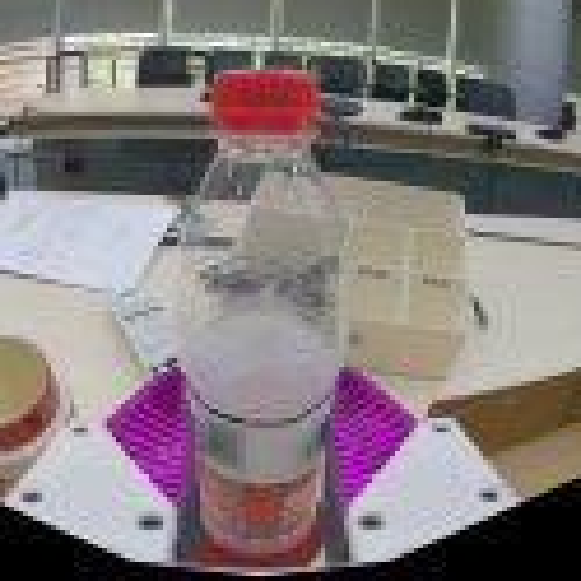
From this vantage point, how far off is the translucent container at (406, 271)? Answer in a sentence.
In this image, the depth of the translucent container at (406, 271) is roughly 14.0 inches.
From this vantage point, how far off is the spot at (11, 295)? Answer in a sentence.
In this image, the depth of the spot at (11, 295) is roughly 14.7 inches.
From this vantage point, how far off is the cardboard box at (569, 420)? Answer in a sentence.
In this image, the depth of the cardboard box at (569, 420) is roughly 11.0 inches.
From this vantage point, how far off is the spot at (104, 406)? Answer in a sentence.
In this image, the depth of the spot at (104, 406) is roughly 11.2 inches.
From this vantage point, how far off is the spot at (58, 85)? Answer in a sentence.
In this image, the depth of the spot at (58, 85) is roughly 151.3 inches.
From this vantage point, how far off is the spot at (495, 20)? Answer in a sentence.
In this image, the depth of the spot at (495, 20) is roughly 122.4 inches.
